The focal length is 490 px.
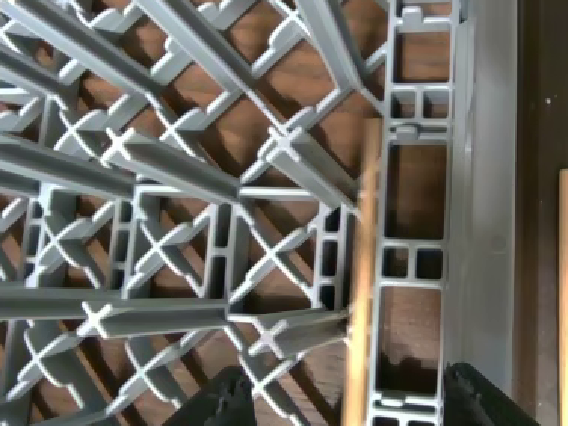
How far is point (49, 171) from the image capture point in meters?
0.191

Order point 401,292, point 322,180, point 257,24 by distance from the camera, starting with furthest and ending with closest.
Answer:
point 257,24 > point 401,292 > point 322,180

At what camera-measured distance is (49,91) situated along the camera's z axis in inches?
10.28

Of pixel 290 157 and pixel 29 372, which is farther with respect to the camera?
pixel 29 372

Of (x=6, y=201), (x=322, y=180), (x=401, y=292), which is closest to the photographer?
(x=322, y=180)

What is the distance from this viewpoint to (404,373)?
19.4 cm

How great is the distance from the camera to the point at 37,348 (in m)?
0.233

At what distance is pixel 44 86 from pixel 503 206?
0.768 ft

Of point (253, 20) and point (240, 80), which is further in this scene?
point (253, 20)

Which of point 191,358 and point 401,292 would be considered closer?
point 401,292

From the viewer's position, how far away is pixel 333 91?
0.712 ft

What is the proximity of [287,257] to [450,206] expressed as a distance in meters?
0.070

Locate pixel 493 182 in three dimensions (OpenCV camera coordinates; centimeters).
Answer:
(4.9, -0.7, 11.0)

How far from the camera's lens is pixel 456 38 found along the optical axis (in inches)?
7.86

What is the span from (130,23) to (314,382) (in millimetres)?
200

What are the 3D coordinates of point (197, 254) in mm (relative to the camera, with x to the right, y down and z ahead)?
(-38, 19, 226)

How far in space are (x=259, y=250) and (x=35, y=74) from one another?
14.3cm

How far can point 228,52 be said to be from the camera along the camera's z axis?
0.202 meters

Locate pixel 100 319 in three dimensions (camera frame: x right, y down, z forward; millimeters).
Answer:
(-51, 30, 144)

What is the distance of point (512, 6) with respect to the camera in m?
0.115

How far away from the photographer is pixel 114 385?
9.44 inches

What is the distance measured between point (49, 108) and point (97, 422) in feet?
0.507

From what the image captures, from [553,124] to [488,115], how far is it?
10.6 cm
